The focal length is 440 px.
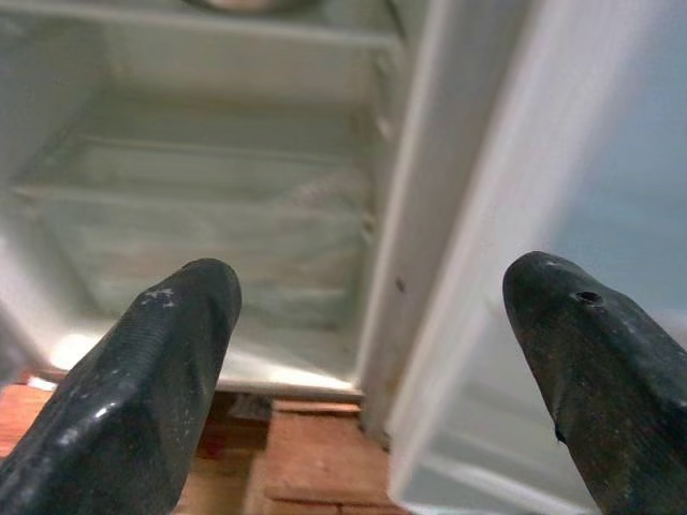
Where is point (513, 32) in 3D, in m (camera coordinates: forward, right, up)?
(0.205, 0.079, 0.107)

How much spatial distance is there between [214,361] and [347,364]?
0.524 meters

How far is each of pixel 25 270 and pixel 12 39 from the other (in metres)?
0.236

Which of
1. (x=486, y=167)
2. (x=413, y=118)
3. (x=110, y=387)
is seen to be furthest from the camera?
(x=413, y=118)

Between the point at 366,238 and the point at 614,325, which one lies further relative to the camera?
the point at 366,238

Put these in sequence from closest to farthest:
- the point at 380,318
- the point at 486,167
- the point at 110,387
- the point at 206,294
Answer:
the point at 110,387 < the point at 206,294 < the point at 486,167 < the point at 380,318

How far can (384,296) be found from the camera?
421mm

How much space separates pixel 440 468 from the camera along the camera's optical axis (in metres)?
0.375

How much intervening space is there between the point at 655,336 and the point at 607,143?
0.432 feet

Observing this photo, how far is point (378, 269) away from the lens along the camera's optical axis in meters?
0.426

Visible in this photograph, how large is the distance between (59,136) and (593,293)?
0.597 m

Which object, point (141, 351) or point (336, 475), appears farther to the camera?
point (336, 475)

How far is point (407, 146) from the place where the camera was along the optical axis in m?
0.327

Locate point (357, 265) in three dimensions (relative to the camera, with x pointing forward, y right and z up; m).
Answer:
(0.524, 0.012, -0.010)

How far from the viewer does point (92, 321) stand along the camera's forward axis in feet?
1.915

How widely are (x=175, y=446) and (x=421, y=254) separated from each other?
28.7 cm

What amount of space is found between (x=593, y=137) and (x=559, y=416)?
127 mm

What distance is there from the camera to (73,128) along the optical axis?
52.7 cm

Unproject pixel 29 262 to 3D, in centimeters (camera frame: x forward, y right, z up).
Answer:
(47.5, -35.4, -0.6)

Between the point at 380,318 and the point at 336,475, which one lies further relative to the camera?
the point at 336,475

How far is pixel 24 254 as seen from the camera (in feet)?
1.532

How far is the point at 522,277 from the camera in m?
0.093

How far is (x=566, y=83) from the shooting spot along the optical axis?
165 millimetres
